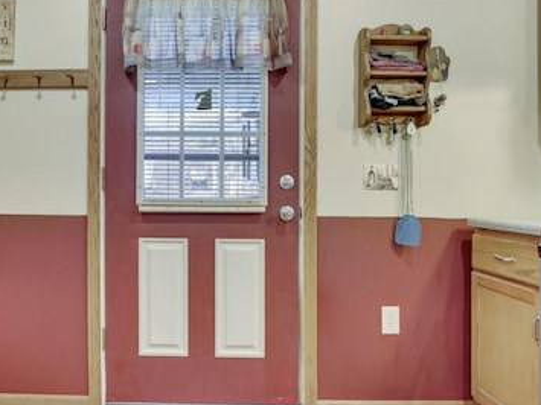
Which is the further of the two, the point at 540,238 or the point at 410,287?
the point at 410,287

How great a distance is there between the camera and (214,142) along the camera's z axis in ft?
7.60

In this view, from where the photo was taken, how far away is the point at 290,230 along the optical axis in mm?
2397

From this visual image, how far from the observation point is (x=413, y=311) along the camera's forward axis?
248cm

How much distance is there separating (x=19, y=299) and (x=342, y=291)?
62.0 inches

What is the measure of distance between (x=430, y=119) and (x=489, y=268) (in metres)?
0.72

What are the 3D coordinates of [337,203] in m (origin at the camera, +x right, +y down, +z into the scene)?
(0.31, 0.00, 2.41)

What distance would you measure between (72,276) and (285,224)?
3.51 ft

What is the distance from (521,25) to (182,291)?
81.5 inches

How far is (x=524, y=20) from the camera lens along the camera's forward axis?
2530mm

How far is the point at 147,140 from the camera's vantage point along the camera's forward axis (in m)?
2.28

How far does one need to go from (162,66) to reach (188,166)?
490 millimetres

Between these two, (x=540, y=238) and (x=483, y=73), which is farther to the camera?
(x=483, y=73)

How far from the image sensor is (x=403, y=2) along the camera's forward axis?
8.01 feet

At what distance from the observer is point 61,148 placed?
222 centimetres

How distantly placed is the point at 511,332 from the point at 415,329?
0.43 meters

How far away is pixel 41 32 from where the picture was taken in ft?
7.18

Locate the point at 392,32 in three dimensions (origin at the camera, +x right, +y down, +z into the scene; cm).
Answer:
(55, -79, 237)

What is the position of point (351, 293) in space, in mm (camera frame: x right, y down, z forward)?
(372, 436, 2434)

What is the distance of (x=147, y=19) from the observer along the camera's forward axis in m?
2.22
